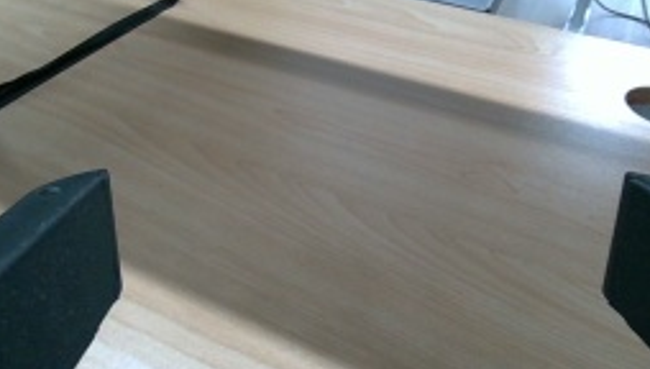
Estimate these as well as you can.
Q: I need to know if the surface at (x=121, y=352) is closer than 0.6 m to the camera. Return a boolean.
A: true
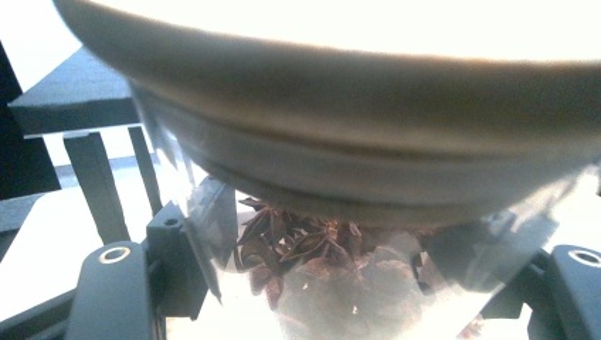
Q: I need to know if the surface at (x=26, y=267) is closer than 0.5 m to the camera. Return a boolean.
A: true
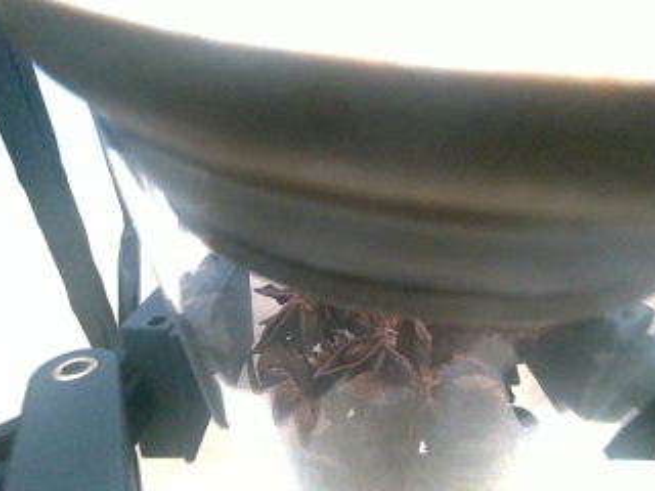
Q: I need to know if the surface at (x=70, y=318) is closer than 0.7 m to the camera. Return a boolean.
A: true
